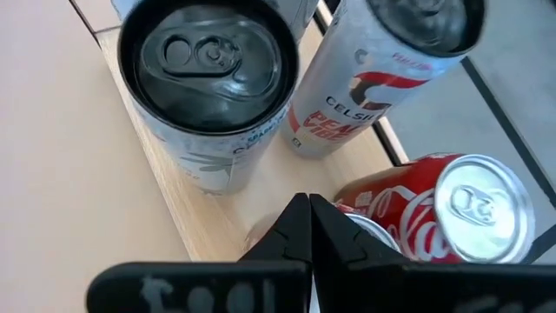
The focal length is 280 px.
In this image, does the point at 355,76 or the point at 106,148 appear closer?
the point at 355,76

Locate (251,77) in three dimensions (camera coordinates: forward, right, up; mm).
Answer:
(90, -9, 25)

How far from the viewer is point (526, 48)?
4.888ft

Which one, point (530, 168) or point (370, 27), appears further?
point (530, 168)

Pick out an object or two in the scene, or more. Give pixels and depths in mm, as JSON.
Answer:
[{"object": "white can", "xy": [373, 73], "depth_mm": 121}]

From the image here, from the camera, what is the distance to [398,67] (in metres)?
0.11

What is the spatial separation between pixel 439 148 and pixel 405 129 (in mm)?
180

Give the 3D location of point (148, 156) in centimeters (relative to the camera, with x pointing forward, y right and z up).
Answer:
(22.5, -10.6, 0.1)

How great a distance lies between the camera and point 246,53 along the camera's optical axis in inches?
3.59

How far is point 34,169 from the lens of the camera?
0.802 ft

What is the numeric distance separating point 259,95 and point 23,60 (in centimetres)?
30.1

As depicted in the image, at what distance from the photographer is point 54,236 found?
9.32 inches

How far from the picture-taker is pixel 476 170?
0.458 ft

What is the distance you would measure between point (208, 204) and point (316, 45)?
0.19 metres

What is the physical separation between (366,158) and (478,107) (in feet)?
4.60

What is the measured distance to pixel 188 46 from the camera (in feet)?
0.29

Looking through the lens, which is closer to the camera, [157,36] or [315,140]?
[157,36]

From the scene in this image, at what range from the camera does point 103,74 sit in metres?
0.28
